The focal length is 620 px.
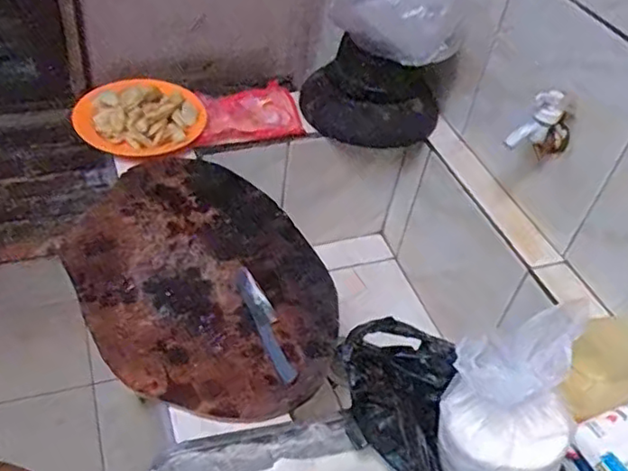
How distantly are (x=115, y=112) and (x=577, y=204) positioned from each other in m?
0.72

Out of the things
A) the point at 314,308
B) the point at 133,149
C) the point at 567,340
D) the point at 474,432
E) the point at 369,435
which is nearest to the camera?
the point at 567,340

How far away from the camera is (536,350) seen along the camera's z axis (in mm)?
515

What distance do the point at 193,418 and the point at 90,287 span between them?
0.23 m

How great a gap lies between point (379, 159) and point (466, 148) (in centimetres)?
16.0

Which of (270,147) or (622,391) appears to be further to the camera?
(270,147)

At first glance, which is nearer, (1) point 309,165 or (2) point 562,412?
(2) point 562,412

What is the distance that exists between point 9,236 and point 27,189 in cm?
18.9

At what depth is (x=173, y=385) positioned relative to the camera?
681 mm

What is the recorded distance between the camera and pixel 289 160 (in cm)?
111.5

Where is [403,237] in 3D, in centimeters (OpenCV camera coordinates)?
(17.7, 0.5, 126.2)

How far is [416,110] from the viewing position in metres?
1.11

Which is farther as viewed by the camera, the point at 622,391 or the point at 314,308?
the point at 314,308

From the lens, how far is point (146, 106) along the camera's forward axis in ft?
3.33

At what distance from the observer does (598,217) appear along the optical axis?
875mm

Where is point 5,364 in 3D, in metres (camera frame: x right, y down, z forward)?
(-0.830, 0.346, 1.609)

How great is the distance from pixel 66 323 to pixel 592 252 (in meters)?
1.36

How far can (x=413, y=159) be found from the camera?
1185mm

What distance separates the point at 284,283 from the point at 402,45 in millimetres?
422

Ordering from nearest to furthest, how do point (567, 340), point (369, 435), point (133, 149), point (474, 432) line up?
point (567, 340)
point (474, 432)
point (369, 435)
point (133, 149)

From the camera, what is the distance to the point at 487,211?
1.06 metres

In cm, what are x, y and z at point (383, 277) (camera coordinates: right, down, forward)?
(14.0, 8.7, 129.9)

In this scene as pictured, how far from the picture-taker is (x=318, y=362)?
0.72m
